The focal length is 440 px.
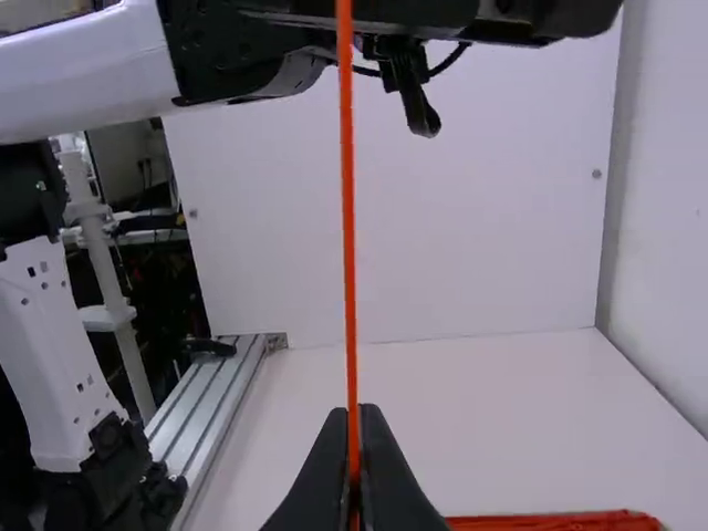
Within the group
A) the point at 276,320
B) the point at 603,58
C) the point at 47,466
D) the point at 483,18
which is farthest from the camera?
the point at 276,320

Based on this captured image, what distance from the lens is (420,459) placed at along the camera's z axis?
58.1 centimetres

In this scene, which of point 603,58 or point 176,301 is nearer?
point 603,58

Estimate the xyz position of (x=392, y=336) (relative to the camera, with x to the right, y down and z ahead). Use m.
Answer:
(0.074, 0.133, 0.877)

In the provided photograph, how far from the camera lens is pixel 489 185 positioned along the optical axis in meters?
0.769

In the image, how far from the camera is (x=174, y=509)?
488mm

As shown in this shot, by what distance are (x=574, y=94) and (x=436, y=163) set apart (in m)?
0.249

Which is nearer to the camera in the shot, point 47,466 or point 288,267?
point 47,466

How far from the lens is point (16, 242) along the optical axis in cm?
31.7

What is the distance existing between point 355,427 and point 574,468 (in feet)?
1.925

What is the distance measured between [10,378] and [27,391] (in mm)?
16

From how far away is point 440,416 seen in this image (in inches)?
25.86

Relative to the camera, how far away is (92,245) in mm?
1067

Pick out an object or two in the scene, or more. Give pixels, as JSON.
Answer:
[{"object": "strip", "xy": [345, 221]}]

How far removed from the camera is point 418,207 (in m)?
0.788

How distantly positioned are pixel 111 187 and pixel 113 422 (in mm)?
1408

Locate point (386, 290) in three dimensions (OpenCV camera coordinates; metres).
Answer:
(0.061, 0.038, 0.845)

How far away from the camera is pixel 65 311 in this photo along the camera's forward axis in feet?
1.154
